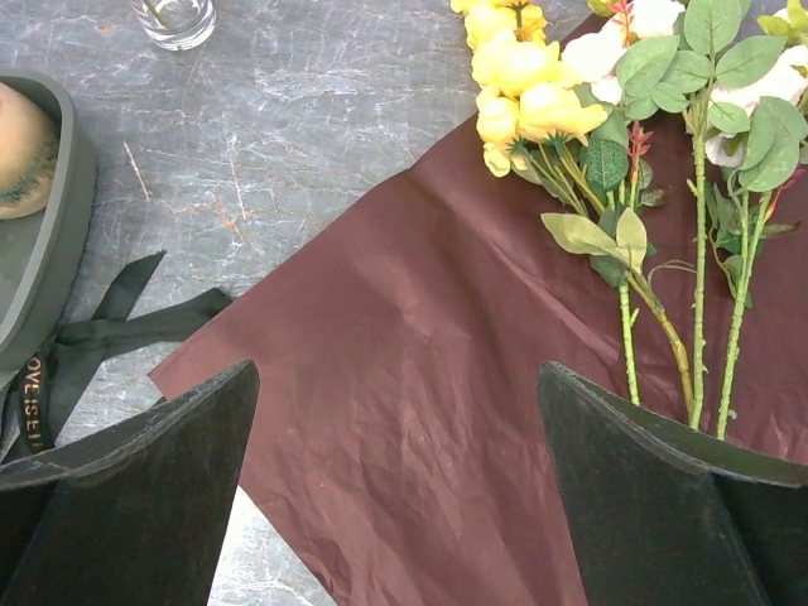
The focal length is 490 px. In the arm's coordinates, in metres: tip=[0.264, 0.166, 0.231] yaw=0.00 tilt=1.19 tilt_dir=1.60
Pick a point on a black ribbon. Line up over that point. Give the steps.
Black ribbon: pixel (46, 390)
Where the gripper would land: (416, 429)
Offset right in the image ≈ -0.280 m
Offset up in the image ≈ 0.030 m
Image right, in the arm's axes = (cos(yaw), sin(yaw)) = (cos(0.00), sin(0.00)) = (1.000, 0.000)
Image up, in the arm's axes = (-sin(yaw), cos(yaw)) = (0.000, 1.000)
Move = offset right · image right + offset up · image up = -0.280 · (1.000, 0.000) + 0.030 · (0.000, 1.000) = (-0.280, 0.030) m
New position = tip + move = (0.264, 0.166) + (-0.280, 0.030) = (-0.016, 0.196) m
Distance to move = √((-0.280)² + 0.030²) = 0.282 m
Lined up before moving (within 0.02 m)? 0.282 ≥ 0.02, so no
